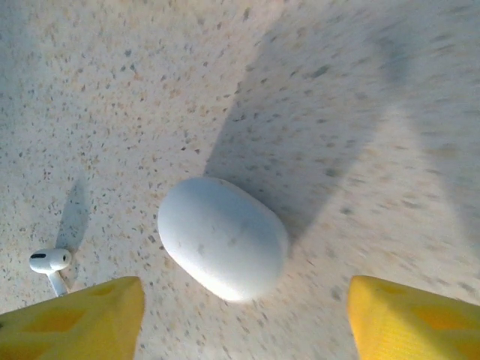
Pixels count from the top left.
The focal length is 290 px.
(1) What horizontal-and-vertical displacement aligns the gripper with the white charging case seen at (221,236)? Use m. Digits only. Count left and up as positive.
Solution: 0.009, 0.001
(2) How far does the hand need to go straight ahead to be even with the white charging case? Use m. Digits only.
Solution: 0.027
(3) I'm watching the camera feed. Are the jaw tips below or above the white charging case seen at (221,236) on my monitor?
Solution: below
